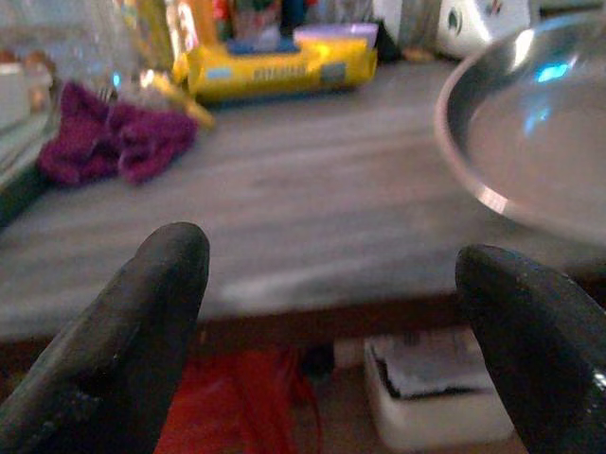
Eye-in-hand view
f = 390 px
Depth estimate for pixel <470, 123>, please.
About 24.5 cm from the camera.

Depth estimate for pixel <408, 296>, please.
About 21.0 cm from the camera.

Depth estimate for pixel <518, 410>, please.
About 7.5 cm from the camera.

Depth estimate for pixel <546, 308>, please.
About 7.0 cm from the camera.

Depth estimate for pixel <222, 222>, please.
About 25.6 cm from the camera.

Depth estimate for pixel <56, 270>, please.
About 22.6 cm from the camera.

